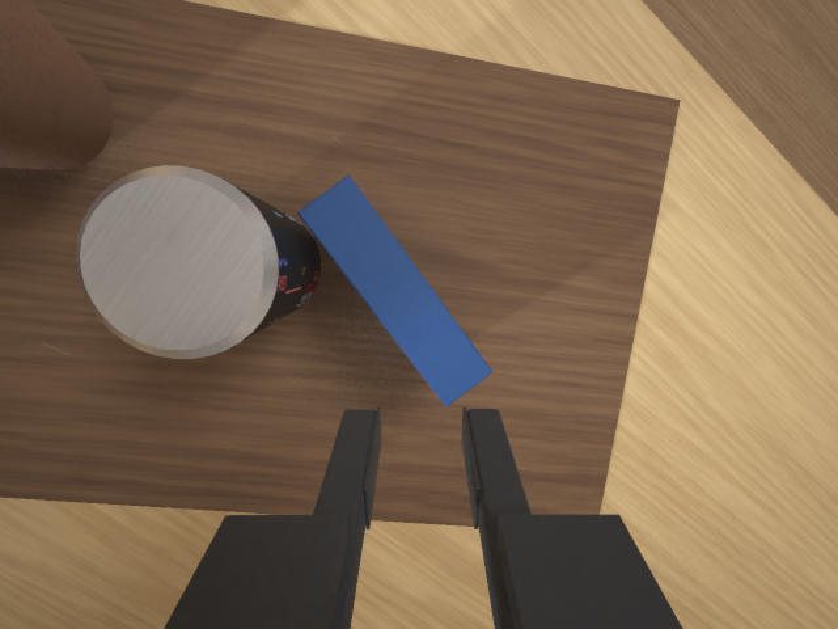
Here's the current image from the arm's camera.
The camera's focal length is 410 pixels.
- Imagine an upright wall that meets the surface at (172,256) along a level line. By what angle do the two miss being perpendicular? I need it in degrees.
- ~0°
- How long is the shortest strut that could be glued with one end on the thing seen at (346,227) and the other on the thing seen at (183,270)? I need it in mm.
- ~7 mm
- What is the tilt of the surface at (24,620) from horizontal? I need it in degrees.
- ~0°
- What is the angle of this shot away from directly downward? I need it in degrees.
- ~9°
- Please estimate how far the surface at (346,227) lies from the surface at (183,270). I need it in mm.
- ~68 mm
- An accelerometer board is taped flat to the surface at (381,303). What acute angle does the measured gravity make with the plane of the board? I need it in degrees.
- ~90°
